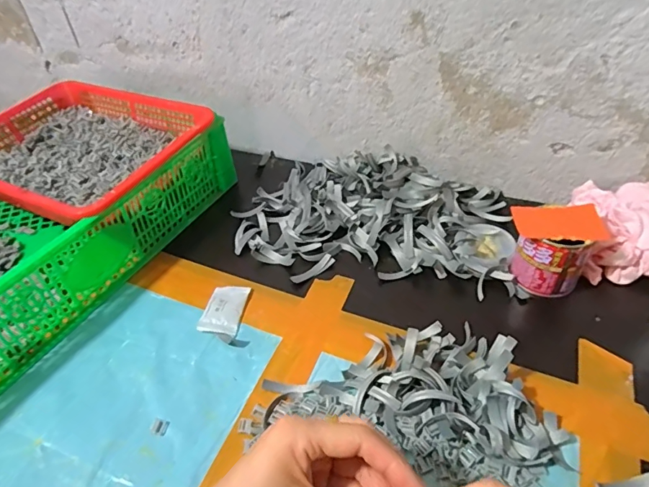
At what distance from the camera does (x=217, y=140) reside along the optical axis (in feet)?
1.99

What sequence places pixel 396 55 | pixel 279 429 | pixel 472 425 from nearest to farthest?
pixel 279 429 → pixel 472 425 → pixel 396 55

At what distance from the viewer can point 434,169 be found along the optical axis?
2.048 feet

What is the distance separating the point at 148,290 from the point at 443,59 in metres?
0.43

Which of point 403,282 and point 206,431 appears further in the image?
point 403,282

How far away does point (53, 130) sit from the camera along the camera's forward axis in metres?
0.65

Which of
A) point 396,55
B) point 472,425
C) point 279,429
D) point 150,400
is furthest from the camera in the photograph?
point 396,55

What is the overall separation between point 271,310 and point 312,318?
4.5 cm

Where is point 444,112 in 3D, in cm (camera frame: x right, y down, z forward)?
(14.7, -16.1, 57.3)

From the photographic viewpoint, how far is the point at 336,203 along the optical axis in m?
0.58

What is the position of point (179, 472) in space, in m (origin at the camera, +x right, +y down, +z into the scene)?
(-0.116, 0.182, 0.354)

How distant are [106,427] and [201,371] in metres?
0.09

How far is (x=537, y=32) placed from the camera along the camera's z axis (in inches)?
19.06

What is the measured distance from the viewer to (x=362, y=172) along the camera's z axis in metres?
0.59

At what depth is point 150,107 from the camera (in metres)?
0.62

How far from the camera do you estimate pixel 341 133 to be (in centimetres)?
64.7

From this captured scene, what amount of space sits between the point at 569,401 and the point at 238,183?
0.48 meters

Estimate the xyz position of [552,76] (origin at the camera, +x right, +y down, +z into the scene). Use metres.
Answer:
(0.245, -0.179, 0.503)

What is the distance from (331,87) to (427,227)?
9.11 inches

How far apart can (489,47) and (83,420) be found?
54.9cm

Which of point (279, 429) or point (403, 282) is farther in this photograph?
point (403, 282)

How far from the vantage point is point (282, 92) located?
0.65 meters

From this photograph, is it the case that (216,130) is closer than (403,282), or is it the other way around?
(403,282)
